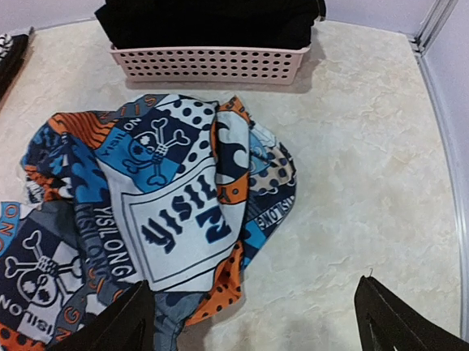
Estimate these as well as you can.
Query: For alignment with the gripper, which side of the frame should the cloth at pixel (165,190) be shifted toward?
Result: Right.
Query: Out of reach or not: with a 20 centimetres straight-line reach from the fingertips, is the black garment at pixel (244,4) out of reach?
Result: Yes.
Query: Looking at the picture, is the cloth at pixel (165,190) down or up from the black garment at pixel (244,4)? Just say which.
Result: Down.
